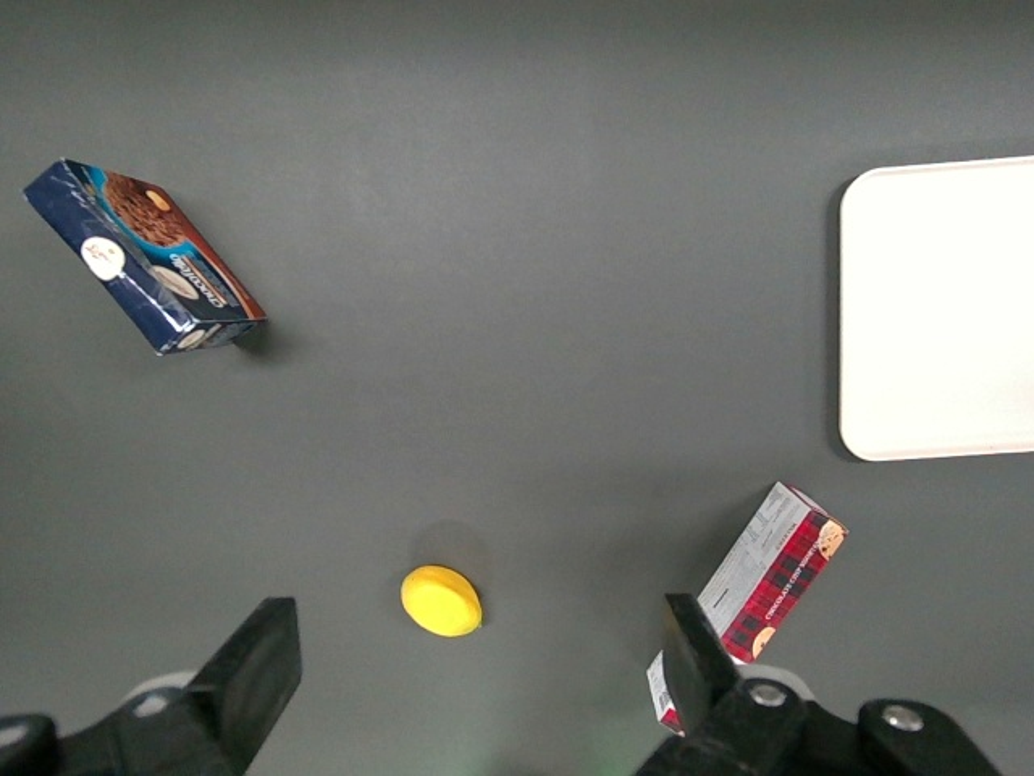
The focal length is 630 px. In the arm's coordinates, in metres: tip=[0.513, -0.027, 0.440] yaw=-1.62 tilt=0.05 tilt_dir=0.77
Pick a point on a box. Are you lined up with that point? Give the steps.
Box: pixel (773, 584)
Going straight down, the gripper lands at: (522, 393)
Error right in the image ≈ 0.211 m
Error up in the image ≈ -0.155 m
Image right, in the arm's axes = (cos(yaw), sin(yaw)) = (cos(-1.62), sin(-1.62)) = (-0.049, -0.999)
Image up, in the arm's axes = (-sin(yaw), cos(yaw)) = (0.999, -0.049)
Move = error right × image right + error up × image up = 0.211 × (-0.049, -0.999) + (-0.155) × (0.999, -0.049) = (-0.165, -0.203) m
New position = tip + move = (0.513, -0.027) + (-0.165, -0.203) = (0.348, -0.230) m
Distance to move = √((-0.165)² + (-0.203)²) = 0.262 m
Lined up (within 0.02 m)? 0.262 ≥ 0.02, so no
